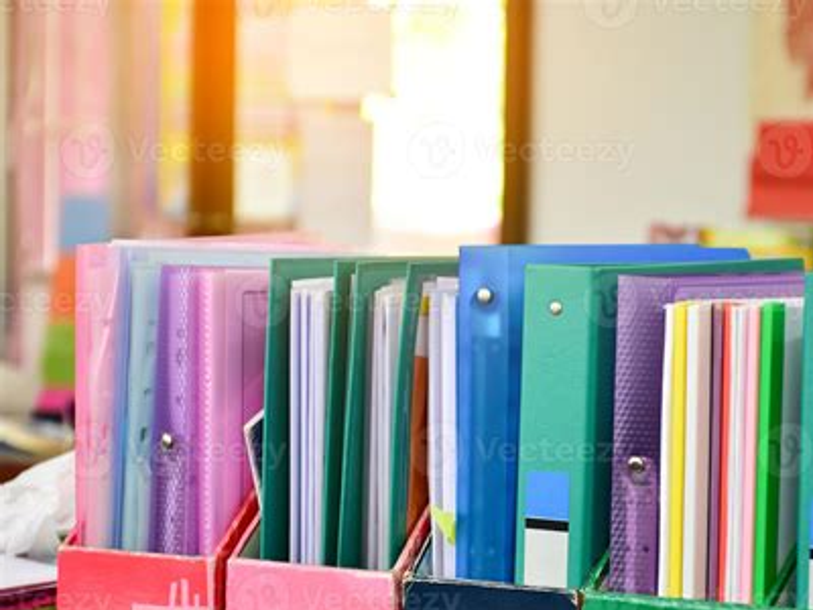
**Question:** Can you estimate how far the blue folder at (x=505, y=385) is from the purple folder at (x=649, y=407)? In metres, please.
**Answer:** approximately 0.11 m

